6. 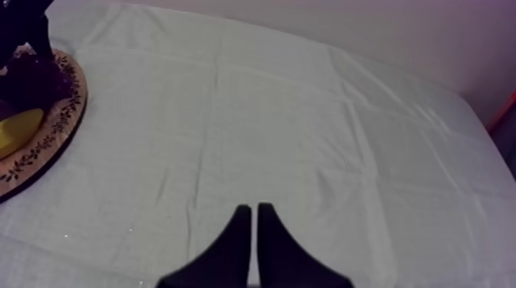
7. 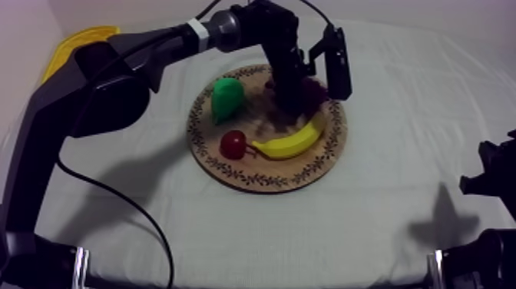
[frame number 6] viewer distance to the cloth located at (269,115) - 16 in
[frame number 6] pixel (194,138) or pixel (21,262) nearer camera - pixel (21,262)
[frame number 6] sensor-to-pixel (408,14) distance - 22 in
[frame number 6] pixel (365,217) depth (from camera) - 13 in
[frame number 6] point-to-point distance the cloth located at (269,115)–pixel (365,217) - 7 in
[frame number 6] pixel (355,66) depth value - 23 in
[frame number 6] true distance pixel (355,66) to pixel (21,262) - 25 in
